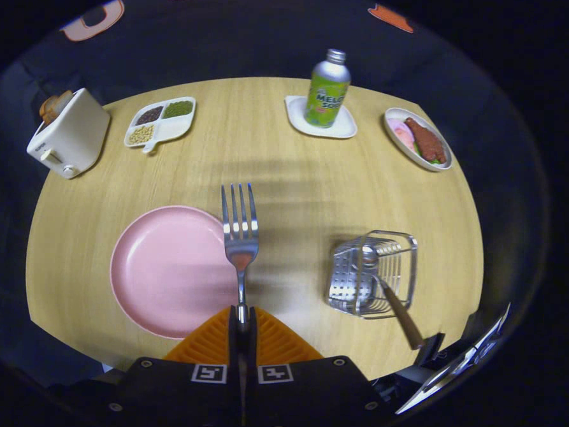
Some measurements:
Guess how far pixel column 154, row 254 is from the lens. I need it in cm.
Roughly 25.4cm.

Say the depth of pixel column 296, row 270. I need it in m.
Roughly 0.279m.

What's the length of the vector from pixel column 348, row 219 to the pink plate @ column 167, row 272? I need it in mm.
Roughly 283mm.

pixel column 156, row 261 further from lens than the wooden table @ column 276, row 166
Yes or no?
No.

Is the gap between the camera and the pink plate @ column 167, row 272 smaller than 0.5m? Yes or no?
Yes.

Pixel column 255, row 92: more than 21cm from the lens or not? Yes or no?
Yes.

